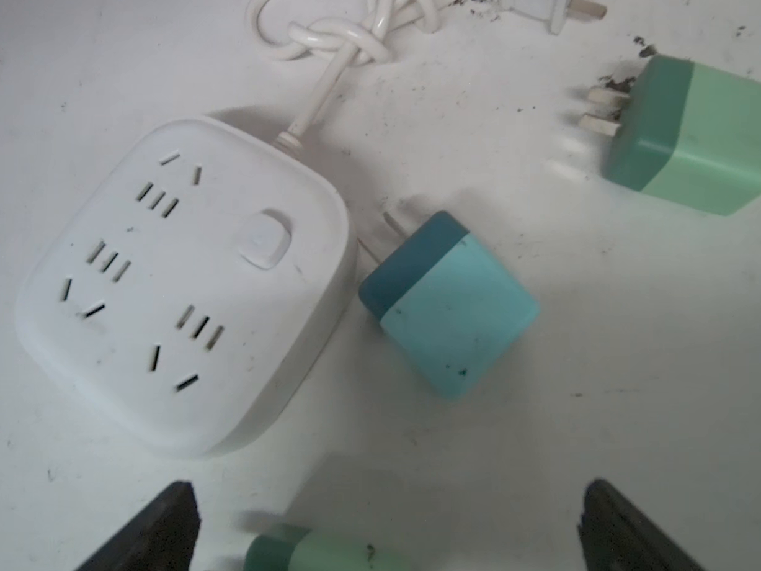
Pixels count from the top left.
Increasing the gripper's distance from the white cube socket requires a lateral move to the right.
The correct sideways move for the gripper to avoid the teal plug is to the left.
